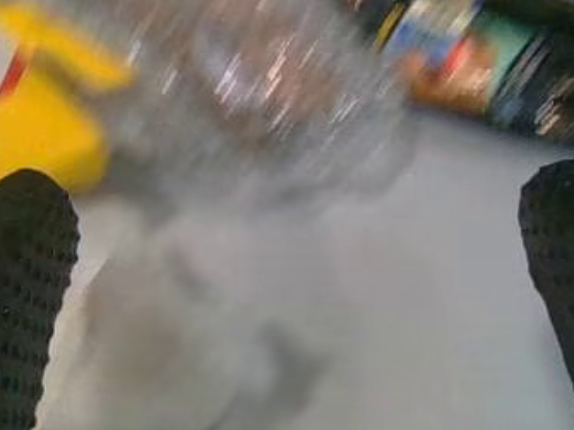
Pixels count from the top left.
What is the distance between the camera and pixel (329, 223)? roughly 0.192 meters
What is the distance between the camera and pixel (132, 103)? roughly 0.184 meters
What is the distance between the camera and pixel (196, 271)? roughly 0.177 meters
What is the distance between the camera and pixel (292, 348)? roughly 0.162 meters
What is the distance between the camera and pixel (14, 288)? roughly 0.076 meters
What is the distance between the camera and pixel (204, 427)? roughly 0.147 meters
